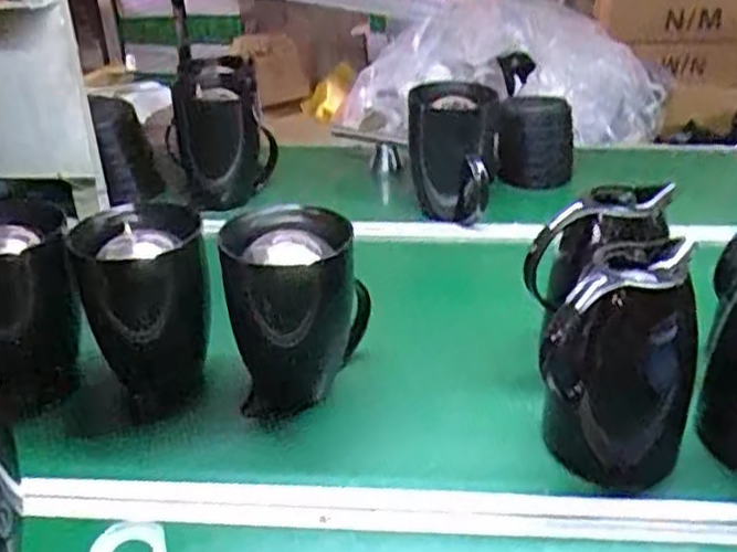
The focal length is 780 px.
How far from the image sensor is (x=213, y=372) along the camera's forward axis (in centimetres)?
87.5

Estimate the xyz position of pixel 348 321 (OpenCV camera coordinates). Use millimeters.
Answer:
(-20, 47, 805)

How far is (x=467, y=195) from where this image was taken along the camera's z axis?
3.684ft

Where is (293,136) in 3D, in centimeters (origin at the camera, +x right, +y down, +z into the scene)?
(-18.2, -33.9, 190.1)

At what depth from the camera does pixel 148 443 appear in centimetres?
83.6

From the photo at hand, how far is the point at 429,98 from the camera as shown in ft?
3.88

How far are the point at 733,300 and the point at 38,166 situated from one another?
0.92 metres

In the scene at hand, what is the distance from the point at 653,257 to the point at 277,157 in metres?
0.73

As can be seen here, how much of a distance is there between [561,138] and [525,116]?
99 mm

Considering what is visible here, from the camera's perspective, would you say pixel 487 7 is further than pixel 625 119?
Yes

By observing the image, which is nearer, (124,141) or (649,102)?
(124,141)

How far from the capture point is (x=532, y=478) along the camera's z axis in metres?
0.74

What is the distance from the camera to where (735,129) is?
6.662 ft

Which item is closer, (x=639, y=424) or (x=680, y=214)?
(x=639, y=424)

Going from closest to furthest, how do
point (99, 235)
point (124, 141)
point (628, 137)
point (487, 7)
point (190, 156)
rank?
point (99, 235) < point (124, 141) < point (190, 156) < point (628, 137) < point (487, 7)

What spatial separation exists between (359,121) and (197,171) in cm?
67.4

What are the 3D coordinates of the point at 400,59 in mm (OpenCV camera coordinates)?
(83, -563, 2033)

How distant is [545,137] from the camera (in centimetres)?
130.2

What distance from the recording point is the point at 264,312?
76.6cm

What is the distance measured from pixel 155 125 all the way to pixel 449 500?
1487 millimetres

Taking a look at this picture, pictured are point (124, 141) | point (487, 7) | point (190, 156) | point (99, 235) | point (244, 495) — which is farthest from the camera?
point (487, 7)

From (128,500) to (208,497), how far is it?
7.1 cm

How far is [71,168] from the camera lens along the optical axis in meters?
1.12
